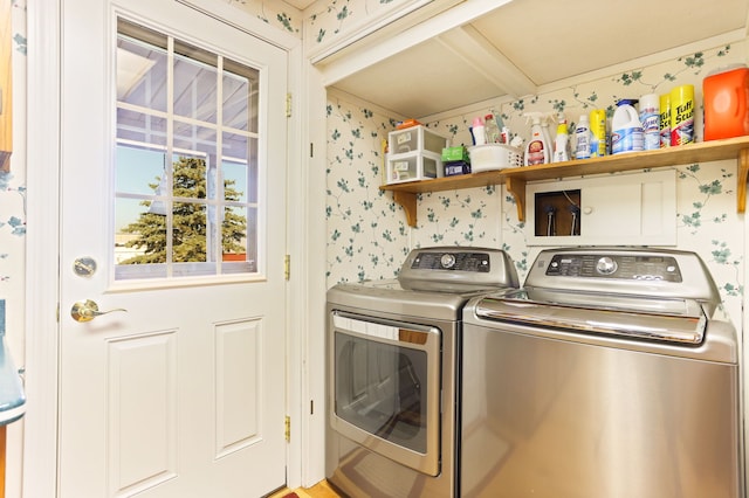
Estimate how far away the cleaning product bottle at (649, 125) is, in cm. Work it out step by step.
Endpoints: (648, 93), (650, 149)
Physical span ≈ 20.2 cm
Span in the image = √((650 - 648)² + (149 - 93)²) = 56 px
Focal length ≈ 370 px
Depth = focal length · physical span / span in the image = 370 · 20.2 / 56 = 133.5 cm
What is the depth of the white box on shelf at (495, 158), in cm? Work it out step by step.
Endpoints: (469, 160), (522, 153)
Physical span ≈ 22.9 cm
Span in the image = √((522 - 469)² + (160 - 153)²) = 53 px
Depth = focal length · physical span / span in the image = 370 · 22.9 / 53 = 159.9 cm
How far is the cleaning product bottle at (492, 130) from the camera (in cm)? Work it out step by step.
Endpoints: (490, 113), (495, 143)
Physical span ≈ 14.3 cm
Span in the image = √((495 - 490)² + (143 - 113)²) = 30 px
Depth = focal length · physical span / span in the image = 370 · 14.3 / 30 = 176.4 cm
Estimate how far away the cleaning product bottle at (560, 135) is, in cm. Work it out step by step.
Endpoints: (563, 114), (563, 161)
Physical span ≈ 19.4 cm
Span in the image = 161 - 114 = 47 px
Depth = focal length · physical span / span in the image = 370 · 19.4 / 47 = 152.7 cm
